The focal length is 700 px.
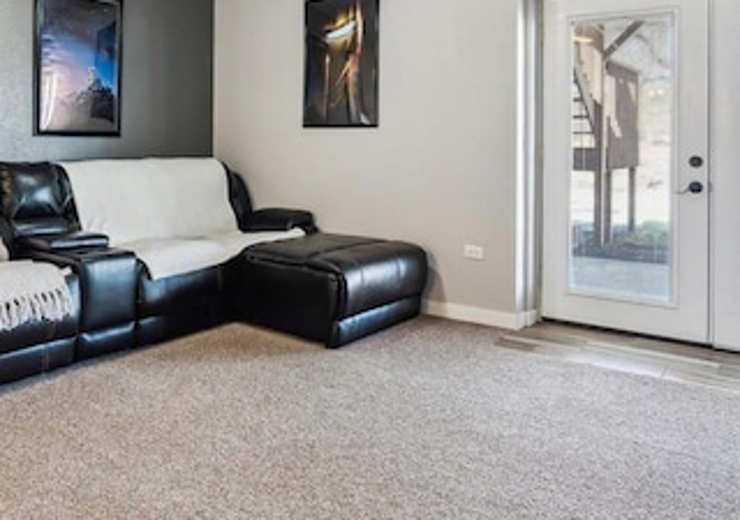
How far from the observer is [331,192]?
533 cm

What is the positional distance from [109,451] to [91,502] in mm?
377

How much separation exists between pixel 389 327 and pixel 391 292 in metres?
0.24

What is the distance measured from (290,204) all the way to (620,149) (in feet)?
8.04

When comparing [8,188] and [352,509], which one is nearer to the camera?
[352,509]

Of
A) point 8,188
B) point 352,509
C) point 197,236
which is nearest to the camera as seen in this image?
point 352,509

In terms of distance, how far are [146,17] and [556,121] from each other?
10.2ft

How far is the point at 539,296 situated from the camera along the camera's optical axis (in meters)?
4.88

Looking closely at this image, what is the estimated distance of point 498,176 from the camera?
4.61 metres

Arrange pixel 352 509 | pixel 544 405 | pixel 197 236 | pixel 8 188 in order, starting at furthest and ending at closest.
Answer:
pixel 197 236
pixel 8 188
pixel 544 405
pixel 352 509

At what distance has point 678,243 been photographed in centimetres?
434

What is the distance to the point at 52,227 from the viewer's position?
13.5 feet

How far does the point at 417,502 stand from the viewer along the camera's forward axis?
243 centimetres

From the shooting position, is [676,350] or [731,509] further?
[676,350]

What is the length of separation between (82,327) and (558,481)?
2336 mm

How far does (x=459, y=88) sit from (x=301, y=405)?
247 centimetres

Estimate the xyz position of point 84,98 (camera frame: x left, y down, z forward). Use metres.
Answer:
(2.05, -1.15, 4.73)

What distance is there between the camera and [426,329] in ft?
15.1

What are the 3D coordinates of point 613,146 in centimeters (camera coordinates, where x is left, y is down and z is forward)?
(-148, -72, 446)

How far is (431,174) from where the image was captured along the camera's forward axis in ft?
16.0

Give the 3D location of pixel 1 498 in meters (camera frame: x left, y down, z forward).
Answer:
(1.20, 0.76, 2.28)

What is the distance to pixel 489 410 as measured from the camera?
327 cm

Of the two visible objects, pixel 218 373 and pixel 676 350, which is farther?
pixel 676 350
